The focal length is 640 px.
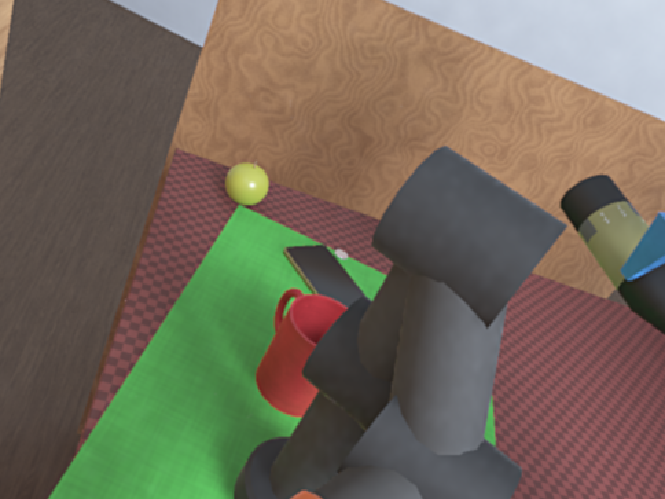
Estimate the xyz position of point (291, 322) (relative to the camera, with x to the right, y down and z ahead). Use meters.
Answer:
(-0.038, 0.068, 0.601)

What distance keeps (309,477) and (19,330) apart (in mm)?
1488

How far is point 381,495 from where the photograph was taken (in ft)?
1.16

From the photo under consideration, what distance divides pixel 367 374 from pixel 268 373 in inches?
8.82

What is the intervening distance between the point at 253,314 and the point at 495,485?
41.6 centimetres

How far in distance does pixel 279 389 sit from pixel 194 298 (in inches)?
6.11

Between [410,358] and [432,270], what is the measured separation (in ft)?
0.17

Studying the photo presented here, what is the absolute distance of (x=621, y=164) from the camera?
3.904 ft

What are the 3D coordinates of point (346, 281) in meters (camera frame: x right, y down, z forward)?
(0.018, 0.042, 0.849)

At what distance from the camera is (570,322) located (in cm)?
104.3

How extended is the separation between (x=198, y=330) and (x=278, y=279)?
0.15m

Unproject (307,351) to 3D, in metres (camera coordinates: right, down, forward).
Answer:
(-0.024, 0.094, 0.594)

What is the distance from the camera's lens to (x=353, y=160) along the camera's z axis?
3.793 feet

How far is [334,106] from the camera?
109.4 cm

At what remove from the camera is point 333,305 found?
0.66 metres

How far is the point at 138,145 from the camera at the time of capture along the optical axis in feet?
8.89

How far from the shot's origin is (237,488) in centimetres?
53.5

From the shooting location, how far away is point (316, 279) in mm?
823
